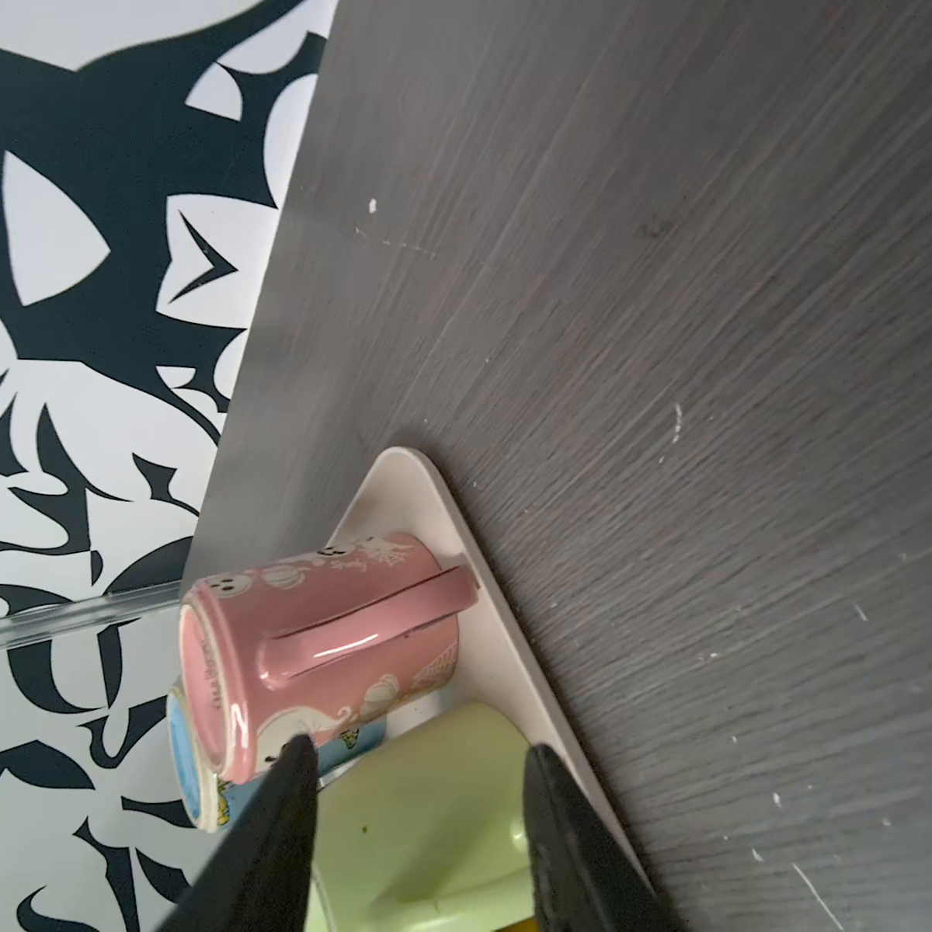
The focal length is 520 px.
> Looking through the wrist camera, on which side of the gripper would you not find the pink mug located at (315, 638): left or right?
Right
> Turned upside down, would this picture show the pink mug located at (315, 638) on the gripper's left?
No
